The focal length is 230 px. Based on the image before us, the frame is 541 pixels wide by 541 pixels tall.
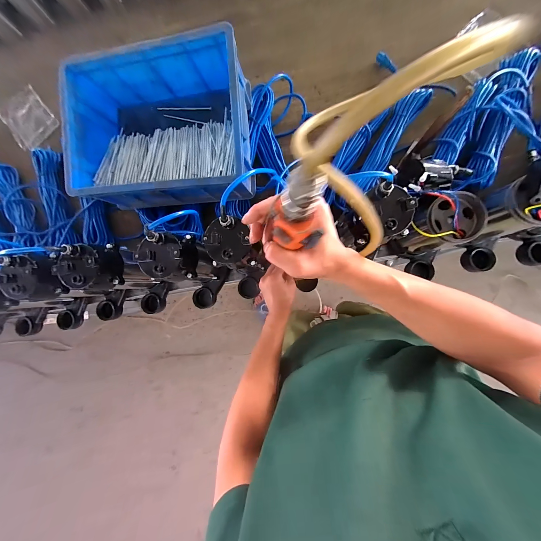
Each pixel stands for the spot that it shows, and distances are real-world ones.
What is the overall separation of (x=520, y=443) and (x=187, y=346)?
1564mm

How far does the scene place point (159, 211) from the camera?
0.643 meters

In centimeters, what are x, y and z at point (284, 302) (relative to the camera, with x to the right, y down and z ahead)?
(3.1, 7.0, 50.6)

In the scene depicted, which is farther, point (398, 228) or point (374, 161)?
point (374, 161)

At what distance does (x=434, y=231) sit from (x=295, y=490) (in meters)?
0.433

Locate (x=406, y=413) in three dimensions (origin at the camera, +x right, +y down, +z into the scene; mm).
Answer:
(141, 149, 240)

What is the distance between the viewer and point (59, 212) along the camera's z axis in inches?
26.88

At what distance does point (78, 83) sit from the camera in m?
0.559

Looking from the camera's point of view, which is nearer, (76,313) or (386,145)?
(386,145)

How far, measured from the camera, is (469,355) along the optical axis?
0.927 ft

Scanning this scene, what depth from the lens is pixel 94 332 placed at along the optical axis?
1490 millimetres

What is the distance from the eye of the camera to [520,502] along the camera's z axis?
149 mm

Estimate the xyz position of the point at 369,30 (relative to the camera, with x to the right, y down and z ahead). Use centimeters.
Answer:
(27.9, -67.6, 65.2)

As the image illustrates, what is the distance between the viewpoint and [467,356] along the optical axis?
0.933ft

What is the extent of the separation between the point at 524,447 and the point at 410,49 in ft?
2.984

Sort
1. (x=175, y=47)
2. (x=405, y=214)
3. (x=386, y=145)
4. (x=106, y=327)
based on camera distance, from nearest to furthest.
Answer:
(x=405, y=214), (x=175, y=47), (x=386, y=145), (x=106, y=327)

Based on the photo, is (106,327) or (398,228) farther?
(106,327)

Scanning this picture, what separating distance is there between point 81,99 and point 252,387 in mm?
765

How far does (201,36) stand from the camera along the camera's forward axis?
46.8 cm

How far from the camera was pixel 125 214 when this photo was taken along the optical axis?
2.430 feet

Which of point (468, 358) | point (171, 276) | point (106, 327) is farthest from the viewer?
point (106, 327)

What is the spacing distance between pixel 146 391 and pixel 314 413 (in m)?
1.700

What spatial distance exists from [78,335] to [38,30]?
1.458 meters
